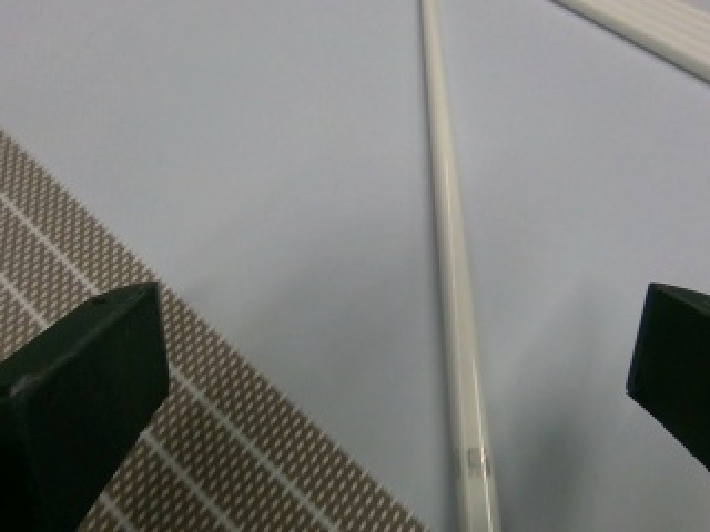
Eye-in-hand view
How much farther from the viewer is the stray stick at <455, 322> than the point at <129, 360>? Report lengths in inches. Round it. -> 2 in
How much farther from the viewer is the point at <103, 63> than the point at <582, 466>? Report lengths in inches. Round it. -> 2 in
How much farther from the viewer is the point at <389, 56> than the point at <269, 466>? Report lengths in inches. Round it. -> 3 in
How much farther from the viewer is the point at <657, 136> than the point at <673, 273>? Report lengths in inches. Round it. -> 1 in
